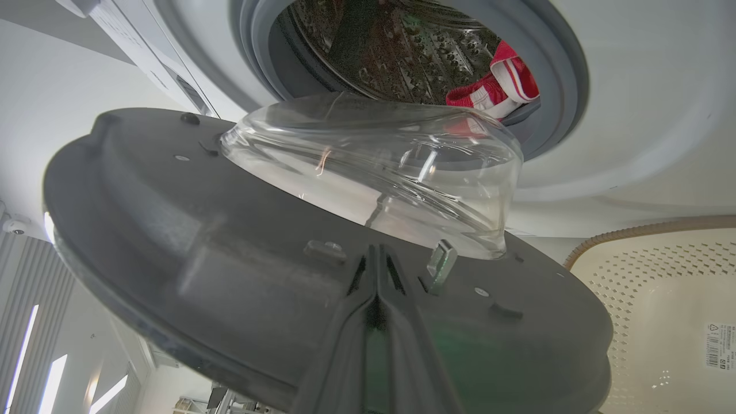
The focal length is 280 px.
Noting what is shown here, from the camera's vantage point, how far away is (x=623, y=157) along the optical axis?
0.239m

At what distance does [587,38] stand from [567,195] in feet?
0.821

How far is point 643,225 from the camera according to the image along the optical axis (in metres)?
0.330

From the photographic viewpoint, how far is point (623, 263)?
370 mm

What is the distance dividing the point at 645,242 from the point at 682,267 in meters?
0.058

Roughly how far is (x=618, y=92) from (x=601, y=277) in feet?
1.037

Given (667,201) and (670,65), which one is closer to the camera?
(670,65)

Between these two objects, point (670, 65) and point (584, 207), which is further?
point (584, 207)

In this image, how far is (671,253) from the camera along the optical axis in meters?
0.324

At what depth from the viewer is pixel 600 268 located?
38.1cm

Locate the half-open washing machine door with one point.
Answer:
(172, 230)

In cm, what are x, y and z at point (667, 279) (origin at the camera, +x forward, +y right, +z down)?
(36.1, 40.5, 9.6)

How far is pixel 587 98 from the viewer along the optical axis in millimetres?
187

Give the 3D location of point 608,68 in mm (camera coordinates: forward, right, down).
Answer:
(161, 143, -83)

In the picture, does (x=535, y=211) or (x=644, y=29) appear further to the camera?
(x=535, y=211)

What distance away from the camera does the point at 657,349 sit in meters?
0.380

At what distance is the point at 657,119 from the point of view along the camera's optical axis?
0.184 m

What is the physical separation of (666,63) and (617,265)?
333 millimetres
